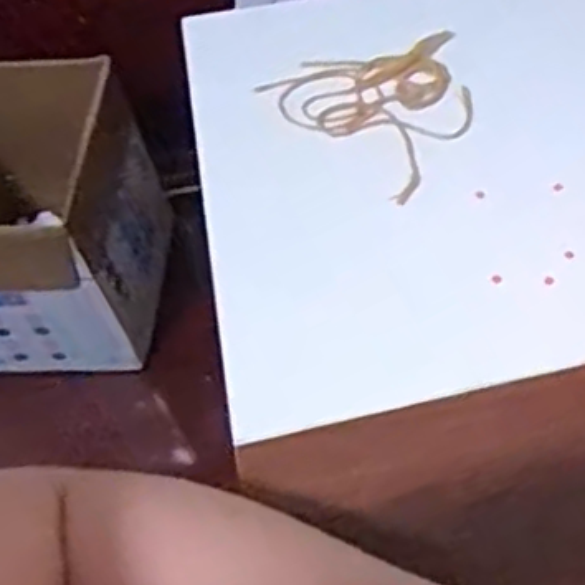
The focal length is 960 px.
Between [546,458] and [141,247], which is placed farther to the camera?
[141,247]

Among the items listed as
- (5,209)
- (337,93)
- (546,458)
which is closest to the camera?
(546,458)

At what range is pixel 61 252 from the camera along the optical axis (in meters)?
1.063

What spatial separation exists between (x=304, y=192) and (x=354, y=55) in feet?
0.324

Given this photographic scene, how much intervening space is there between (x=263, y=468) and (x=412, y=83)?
23.7cm

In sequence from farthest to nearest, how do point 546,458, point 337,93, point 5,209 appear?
point 5,209, point 337,93, point 546,458

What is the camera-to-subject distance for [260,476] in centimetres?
43.6

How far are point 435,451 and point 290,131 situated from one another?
199 mm

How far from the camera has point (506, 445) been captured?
0.426m

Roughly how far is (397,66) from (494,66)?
0.188 ft

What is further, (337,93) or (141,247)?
(141,247)

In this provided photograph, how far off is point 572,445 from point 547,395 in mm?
26

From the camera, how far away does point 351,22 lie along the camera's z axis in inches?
21.96

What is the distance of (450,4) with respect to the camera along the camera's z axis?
564 mm

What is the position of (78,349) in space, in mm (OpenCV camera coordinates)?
(-252, 64, 1235)

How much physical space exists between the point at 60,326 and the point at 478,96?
0.771m

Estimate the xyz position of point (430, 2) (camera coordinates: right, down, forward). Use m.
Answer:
(0.083, -0.177, 0.566)

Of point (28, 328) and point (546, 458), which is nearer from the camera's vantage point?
point (546, 458)

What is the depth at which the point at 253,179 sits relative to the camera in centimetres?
51.4

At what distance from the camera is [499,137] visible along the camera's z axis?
1.687 feet

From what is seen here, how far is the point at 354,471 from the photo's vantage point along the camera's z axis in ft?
1.417

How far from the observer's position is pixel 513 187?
1.636 ft

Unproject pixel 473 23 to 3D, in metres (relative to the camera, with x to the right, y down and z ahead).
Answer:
(0.109, -0.163, 0.560)
